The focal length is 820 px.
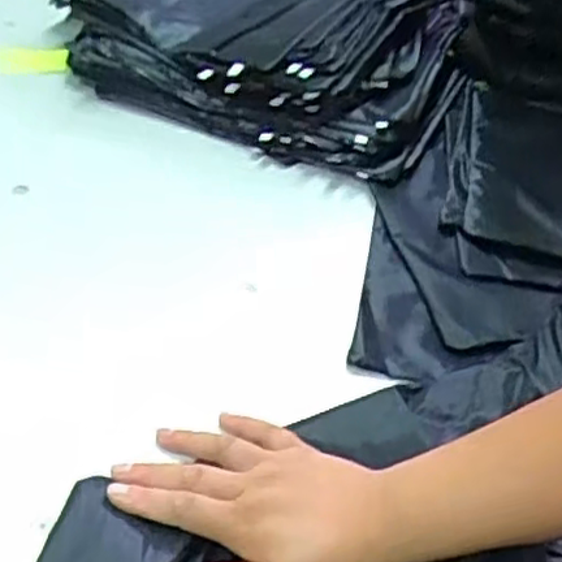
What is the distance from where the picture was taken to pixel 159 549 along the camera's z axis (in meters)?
0.440

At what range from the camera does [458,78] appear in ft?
3.305

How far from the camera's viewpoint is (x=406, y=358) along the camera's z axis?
59.8 cm

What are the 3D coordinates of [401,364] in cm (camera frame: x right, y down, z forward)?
(8.6, 6.0, 59.1)

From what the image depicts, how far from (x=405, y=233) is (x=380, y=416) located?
0.247 meters

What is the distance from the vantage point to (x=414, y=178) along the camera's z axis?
812 millimetres

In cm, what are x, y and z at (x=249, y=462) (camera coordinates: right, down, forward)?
(-1.8, 10.5, 47.6)

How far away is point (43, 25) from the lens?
0.873 metres

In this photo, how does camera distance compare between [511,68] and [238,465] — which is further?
[511,68]

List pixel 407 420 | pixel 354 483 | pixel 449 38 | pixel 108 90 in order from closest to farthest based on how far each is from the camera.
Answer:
pixel 354 483
pixel 407 420
pixel 108 90
pixel 449 38

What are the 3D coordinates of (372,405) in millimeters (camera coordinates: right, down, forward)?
(60, 82, 542)

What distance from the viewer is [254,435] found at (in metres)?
0.504

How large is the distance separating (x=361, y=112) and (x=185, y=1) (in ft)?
0.772

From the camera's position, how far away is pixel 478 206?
0.763 metres

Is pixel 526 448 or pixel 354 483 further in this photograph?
pixel 354 483

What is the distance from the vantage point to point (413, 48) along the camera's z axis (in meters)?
0.965

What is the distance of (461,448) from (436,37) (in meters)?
0.696

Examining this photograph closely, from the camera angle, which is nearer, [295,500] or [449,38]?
[295,500]

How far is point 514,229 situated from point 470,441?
0.353m

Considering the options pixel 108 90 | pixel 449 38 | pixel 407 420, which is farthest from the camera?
pixel 449 38

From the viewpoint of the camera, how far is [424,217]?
771 millimetres

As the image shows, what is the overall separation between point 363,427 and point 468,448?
0.321 ft

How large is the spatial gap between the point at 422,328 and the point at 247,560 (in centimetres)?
25.0
